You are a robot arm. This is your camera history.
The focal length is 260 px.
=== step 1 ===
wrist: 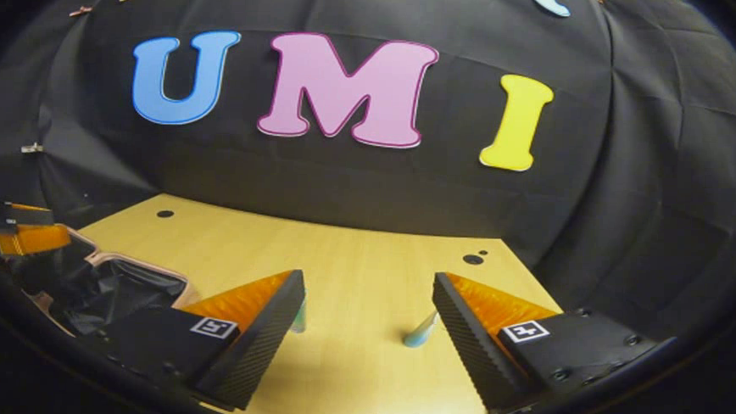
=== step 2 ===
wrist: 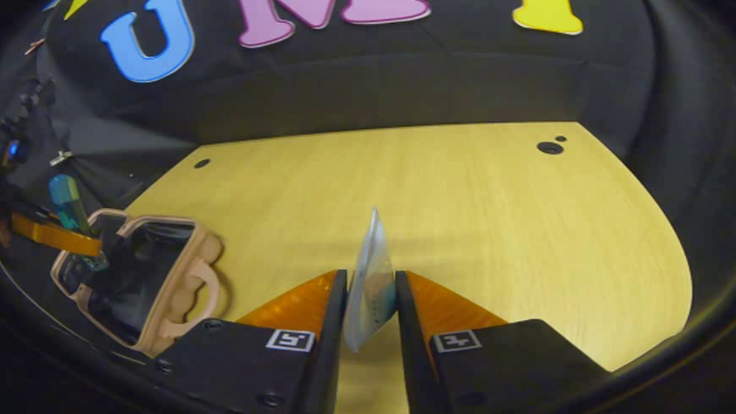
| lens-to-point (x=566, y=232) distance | 11 inches |
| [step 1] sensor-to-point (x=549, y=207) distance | 26 inches |
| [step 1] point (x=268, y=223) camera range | 27 inches |
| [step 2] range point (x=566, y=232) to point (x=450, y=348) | 13 inches |
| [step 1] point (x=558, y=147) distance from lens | 22 inches |
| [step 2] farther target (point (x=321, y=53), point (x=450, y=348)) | point (x=321, y=53) |
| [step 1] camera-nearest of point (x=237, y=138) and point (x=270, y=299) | point (x=270, y=299) |
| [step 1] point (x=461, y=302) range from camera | 4 inches |
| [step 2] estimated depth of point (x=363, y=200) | 16 inches |
